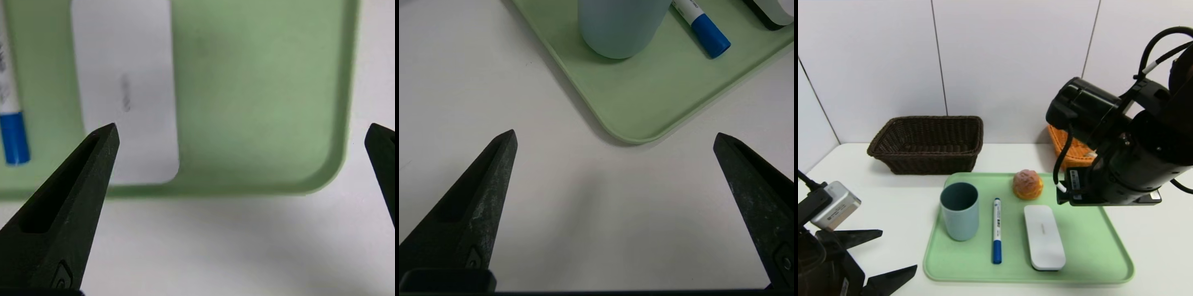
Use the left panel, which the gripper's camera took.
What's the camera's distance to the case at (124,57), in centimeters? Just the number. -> 20.2
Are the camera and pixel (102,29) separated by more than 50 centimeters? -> No.
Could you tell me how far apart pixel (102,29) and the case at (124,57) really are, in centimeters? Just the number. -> 2.1
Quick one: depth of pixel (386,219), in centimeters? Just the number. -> 26.7
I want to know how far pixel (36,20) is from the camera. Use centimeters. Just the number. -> 22.6
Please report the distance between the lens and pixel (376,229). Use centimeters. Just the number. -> 27.0
